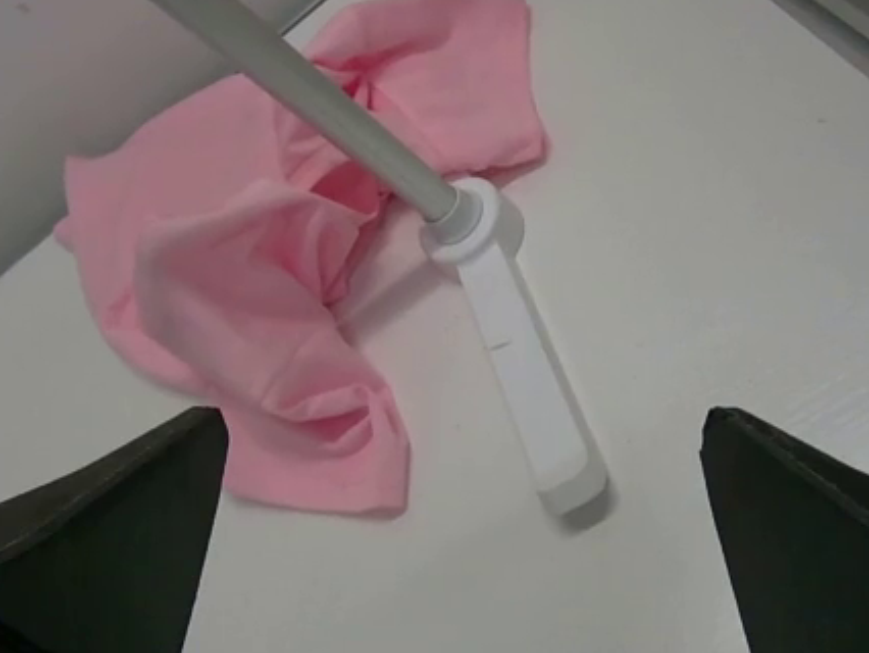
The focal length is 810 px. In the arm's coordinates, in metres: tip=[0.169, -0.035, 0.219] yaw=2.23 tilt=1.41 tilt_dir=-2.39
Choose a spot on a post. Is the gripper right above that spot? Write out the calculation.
Post: at (247, 41)
Where the gripper would land: (751, 612)
Error right in the picture ≈ -0.123 m
Error up in the picture ≈ 0.208 m
Picture right, in the arm's axes = (cos(yaw), sin(yaw)) = (cos(2.23), sin(2.23)) = (-0.612, 0.790)
Picture up, in the arm's axes = (-sin(yaw), cos(yaw)) = (-0.790, -0.612)
Move = error right * picture right + error up * picture up = -0.123 * (-0.612, 0.790) + 0.208 * (-0.790, -0.612) = (-0.089, -0.224) m
Target = tip + move = (0.169, -0.035) + (-0.089, -0.224) = (0.080, -0.259) m
Length of the move = sqrt((-0.089)^2 + (-0.224)^2) = 0.241 m
Lined up (within 0.02 m)? 0.241 >= 0.02, so no
